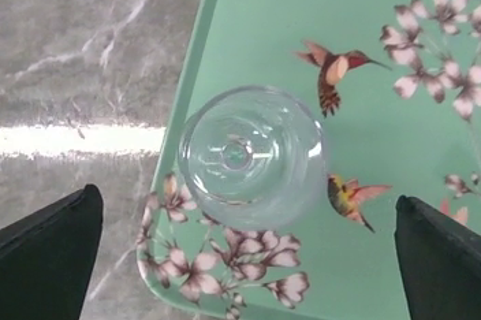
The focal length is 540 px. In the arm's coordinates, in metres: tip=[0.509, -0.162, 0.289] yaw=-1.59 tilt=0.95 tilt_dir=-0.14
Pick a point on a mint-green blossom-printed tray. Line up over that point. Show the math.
Mint-green blossom-printed tray: at (476, 125)
Where the gripper would land: (205, 184)
Offset right in the picture: about 0.221 m
Offset up in the picture: about 0.051 m
Picture right, in the arm's axes = (cos(yaw), sin(yaw)) = (cos(-1.59), sin(-1.59)) = (-0.019, -1.000)
Picture up, in the arm's axes = (-sin(yaw), cos(yaw)) = (1.000, -0.019)
Move = offset right * picture right + offset up * picture up = 0.221 * (-0.019, -1.000) + 0.051 * (1.000, -0.019) = (0.047, -0.222) m
Target = tip + move = (0.509, -0.162) + (0.047, -0.222) = (0.556, -0.384) m
Length of the move = sqrt(0.047^2 + (-0.222)^2) = 0.227 m
Lined up before moving (within 0.02 m)? 0.227 >= 0.02, so no
